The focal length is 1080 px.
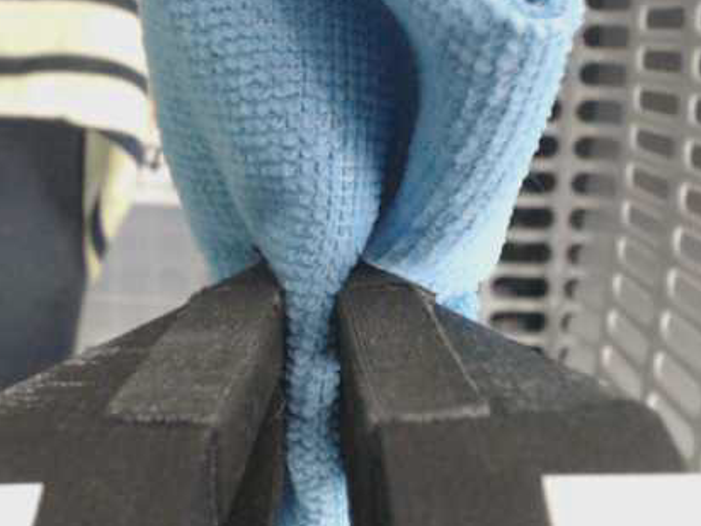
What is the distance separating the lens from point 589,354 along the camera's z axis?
43.8 centimetres

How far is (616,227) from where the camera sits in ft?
1.35

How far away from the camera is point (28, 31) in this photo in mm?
275

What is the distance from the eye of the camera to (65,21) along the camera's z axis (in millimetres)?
277

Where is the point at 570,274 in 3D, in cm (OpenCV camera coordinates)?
(8.9, 0.5, 44.2)

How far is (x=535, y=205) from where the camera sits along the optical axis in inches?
17.11

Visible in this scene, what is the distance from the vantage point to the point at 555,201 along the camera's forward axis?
432 millimetres

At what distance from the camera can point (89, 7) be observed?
278 millimetres

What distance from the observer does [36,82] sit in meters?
0.28

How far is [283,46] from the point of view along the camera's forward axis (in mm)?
136
